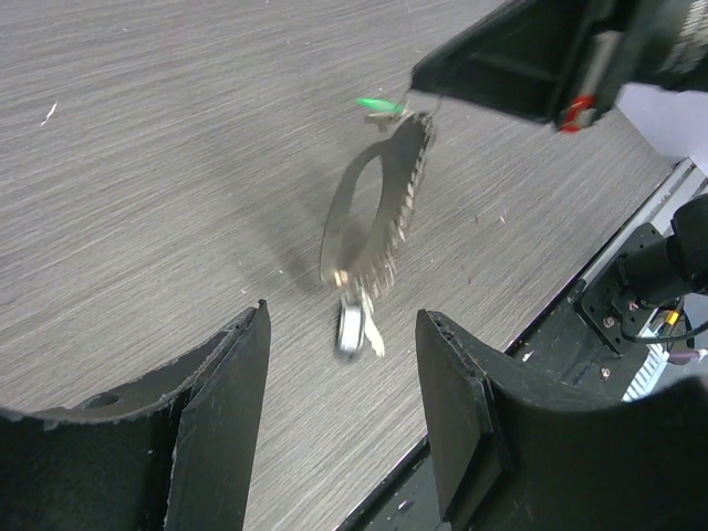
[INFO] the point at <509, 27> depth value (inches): 8.6
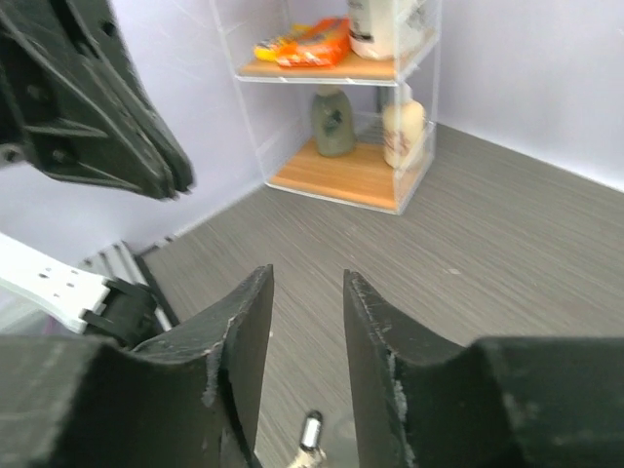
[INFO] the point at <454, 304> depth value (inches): 21.3
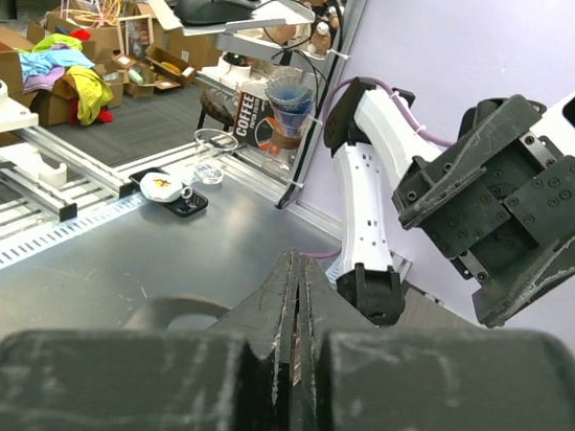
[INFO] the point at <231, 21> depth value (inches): 20.3
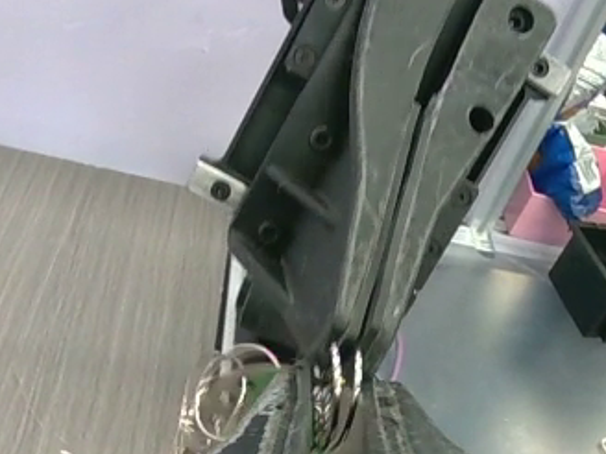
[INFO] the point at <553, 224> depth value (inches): 34.6
